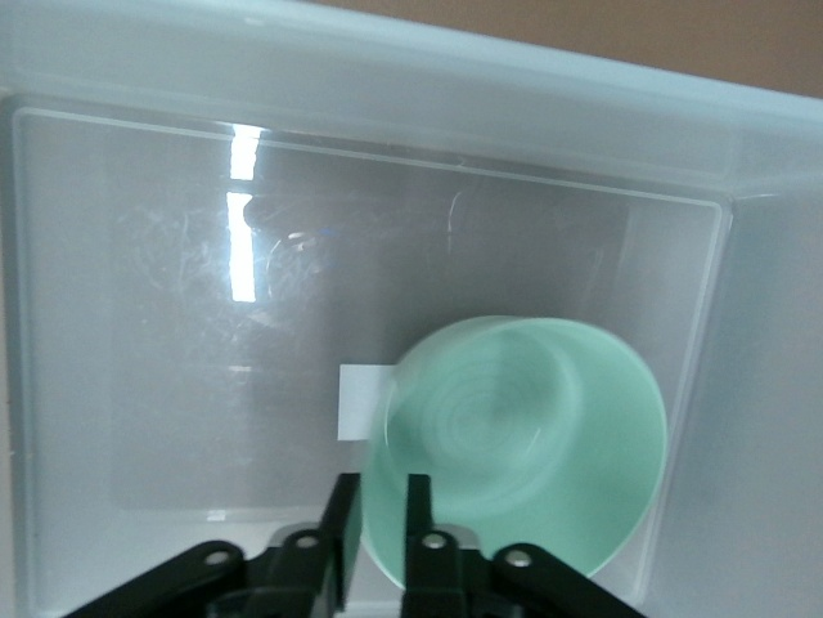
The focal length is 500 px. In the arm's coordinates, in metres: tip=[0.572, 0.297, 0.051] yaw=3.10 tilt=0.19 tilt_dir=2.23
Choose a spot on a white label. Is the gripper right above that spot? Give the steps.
White label: at (363, 402)
Where the gripper would land: (376, 438)
Gap right in the image ≈ -0.005 m
Gap up in the image ≈ 0.014 m
Image right, in the arm's axes = (cos(yaw), sin(yaw)) = (cos(3.10), sin(3.10)) = (-0.999, 0.042)
Image up, in the arm's axes = (-sin(yaw), cos(yaw)) = (-0.042, -0.999)
Move = gap right × image right + gap up × image up = -0.005 × (-0.999, 0.042) + 0.014 × (-0.042, -0.999) = (0.004, -0.014) m
Target = tip + move = (0.572, 0.297) + (0.004, -0.014) = (0.576, 0.283) m
Length of the move = √(0.004² + (-0.014)²) = 0.015 m
Lined up (within 0.02 m)? 0.015 < 0.02, so yes
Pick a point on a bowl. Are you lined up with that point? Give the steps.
Bowl: at (540, 439)
Where the gripper would land: (376, 438)
Gap right in the image ≈ 0.073 m
Gap up in the image ≈ -0.010 m
Image right, in the arm's axes = (cos(yaw), sin(yaw)) = (cos(3.10), sin(3.10)) = (-0.999, 0.042)
Image up, in the arm's axes = (-sin(yaw), cos(yaw)) = (-0.042, -0.999)
Move = gap right × image right + gap up × image up = 0.073 × (-0.999, 0.042) + (-0.010) × (-0.042, -0.999) = (-0.073, 0.013) m
Target = tip + move = (0.572, 0.297) + (-0.073, 0.013) = (0.499, 0.310) m
Length of the move = √((-0.073)² + 0.013²) = 0.074 m
Lined up (within 0.02 m)? 0.074 ≥ 0.02, so no
